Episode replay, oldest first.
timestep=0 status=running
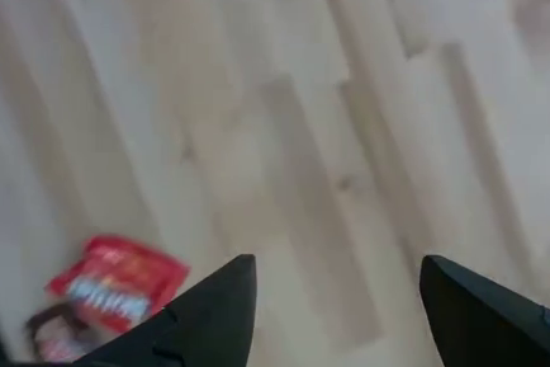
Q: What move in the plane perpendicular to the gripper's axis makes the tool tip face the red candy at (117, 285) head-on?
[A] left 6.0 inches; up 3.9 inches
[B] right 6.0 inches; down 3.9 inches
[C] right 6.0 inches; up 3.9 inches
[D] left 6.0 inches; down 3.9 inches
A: D
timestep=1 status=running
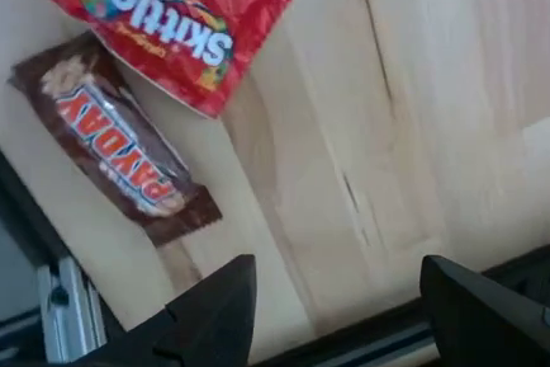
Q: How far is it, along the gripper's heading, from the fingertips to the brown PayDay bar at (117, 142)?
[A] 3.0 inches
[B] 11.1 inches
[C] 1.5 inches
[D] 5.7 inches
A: A
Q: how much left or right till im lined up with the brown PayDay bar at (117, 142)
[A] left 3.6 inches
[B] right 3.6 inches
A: A
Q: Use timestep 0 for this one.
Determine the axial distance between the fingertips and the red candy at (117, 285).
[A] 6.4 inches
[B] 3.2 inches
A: A
